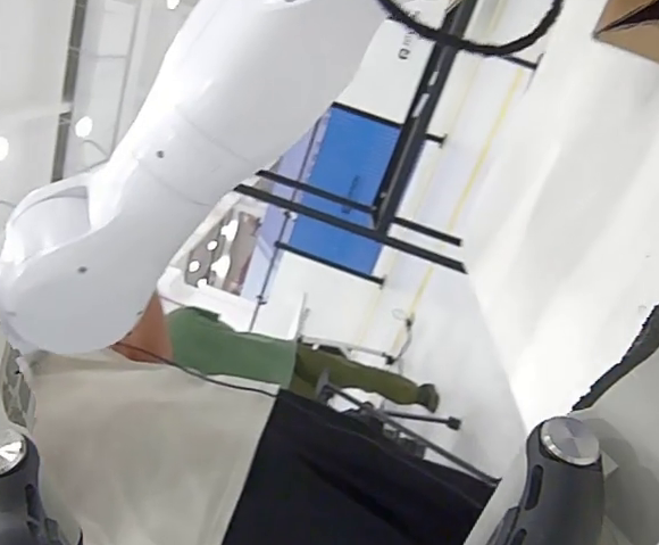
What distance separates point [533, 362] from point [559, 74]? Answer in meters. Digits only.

0.24

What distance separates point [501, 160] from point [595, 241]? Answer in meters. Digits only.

0.23

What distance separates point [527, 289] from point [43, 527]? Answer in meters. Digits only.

0.31

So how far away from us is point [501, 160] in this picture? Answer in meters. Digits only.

0.49

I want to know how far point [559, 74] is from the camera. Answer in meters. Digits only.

0.41

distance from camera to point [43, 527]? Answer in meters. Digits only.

0.07

